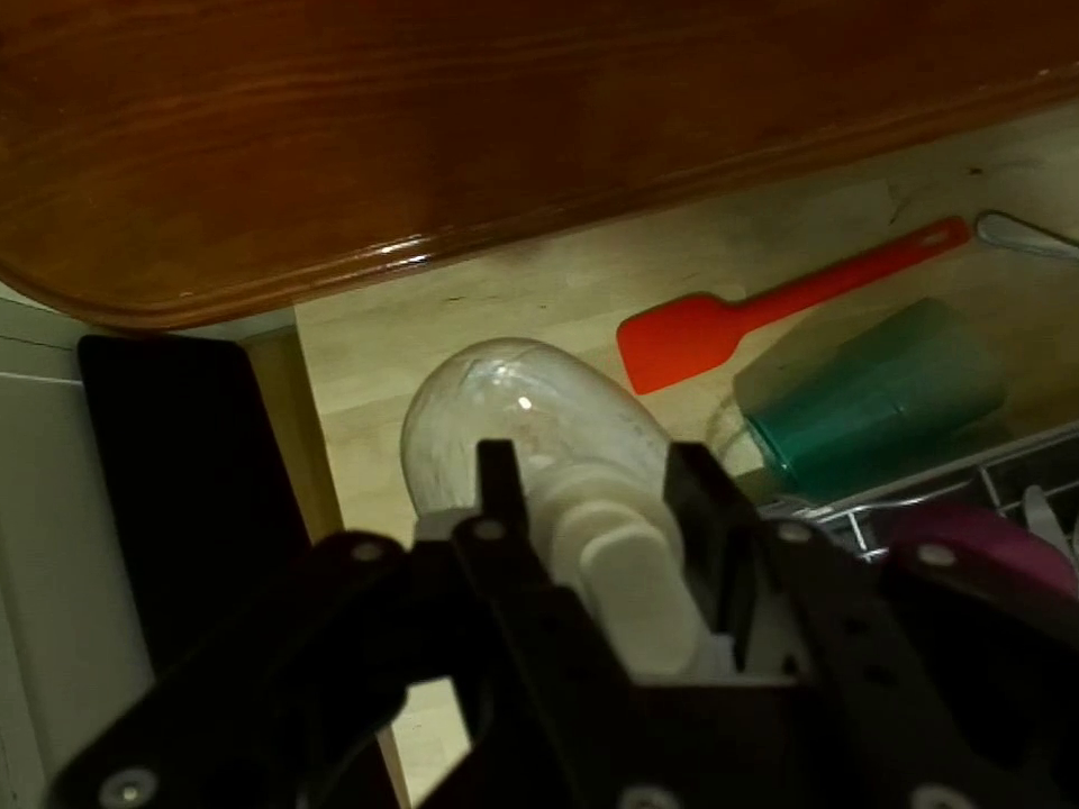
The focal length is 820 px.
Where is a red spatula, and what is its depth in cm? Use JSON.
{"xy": [678, 338], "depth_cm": 60.4}
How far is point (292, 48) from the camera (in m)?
0.474
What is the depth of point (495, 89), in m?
0.467
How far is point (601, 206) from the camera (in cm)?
46.8
